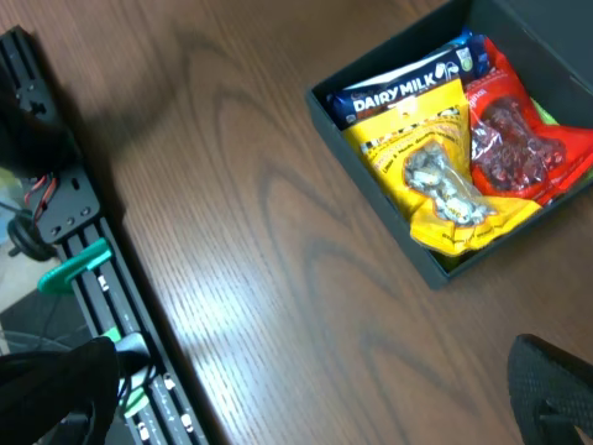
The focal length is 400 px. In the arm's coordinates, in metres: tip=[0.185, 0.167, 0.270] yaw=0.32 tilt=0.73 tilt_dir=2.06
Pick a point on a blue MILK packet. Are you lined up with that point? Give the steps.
Blue MILK packet: pixel (457, 61)
Going straight down, the gripper lands at: (354, 346)
Gap right in the image ≈ 0.097 m
Gap up in the image ≈ 0.235 m
Image right, in the arm's axes = (cos(yaw), sin(yaw)) = (cos(0.32), sin(0.32)) = (0.949, 0.315)
Image up, in the arm's axes = (-sin(yaw), cos(yaw)) = (-0.315, 0.949)
Move = gap right × image right + gap up × image up = 0.097 × (0.949, 0.315) + 0.235 × (-0.315, 0.949) = (0.018, 0.254) m
Target = tip + move = (0.185, 0.167) + (0.018, 0.254) = (0.203, 0.421) m
Length of the move = √(0.018² + 0.254²) = 0.255 m
Lined up (within 0.02 m)? 0.255 ≥ 0.02, so no
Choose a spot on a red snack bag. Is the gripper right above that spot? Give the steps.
Red snack bag: pixel (531, 156)
Going straight down, the gripper lands at: (354, 346)
Gap right in the image ≈ 0.148 m
Gap up in the image ≈ 0.148 m
Image right, in the arm's axes = (cos(yaw), sin(yaw)) = (cos(0.32), sin(0.32)) = (0.949, 0.315)
Image up, in the arm's axes = (-sin(yaw), cos(yaw)) = (-0.315, 0.949)
Move = gap right × image right + gap up × image up = 0.148 × (0.949, 0.315) + 0.148 × (-0.315, 0.949) = (0.094, 0.187) m
Target = tip + move = (0.185, 0.167) + (0.094, 0.187) = (0.279, 0.354) m
Length of the move = √(0.094² + 0.187²) = 0.209 m
Lined up (within 0.02 m)? 0.209 ≥ 0.02, so no
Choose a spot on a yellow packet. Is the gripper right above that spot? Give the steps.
Yellow packet: pixel (412, 141)
Going straight down, the gripper lands at: (354, 346)
Gap right in the image ≈ 0.053 m
Gap up in the image ≈ 0.157 m
Image right, in the arm's axes = (cos(yaw), sin(yaw)) = (cos(0.32), sin(0.32)) = (0.949, 0.315)
Image up, in the arm's axes = (-sin(yaw), cos(yaw)) = (-0.315, 0.949)
Move = gap right × image right + gap up × image up = 0.053 × (0.949, 0.315) + 0.157 × (-0.315, 0.949) = (0.001, 0.166) m
Target = tip + move = (0.185, 0.167) + (0.001, 0.166) = (0.186, 0.333) m
Length of the move = √(0.001² + 0.166²) = 0.166 m
Lined up (within 0.02 m)? 0.166 ≥ 0.02, so no
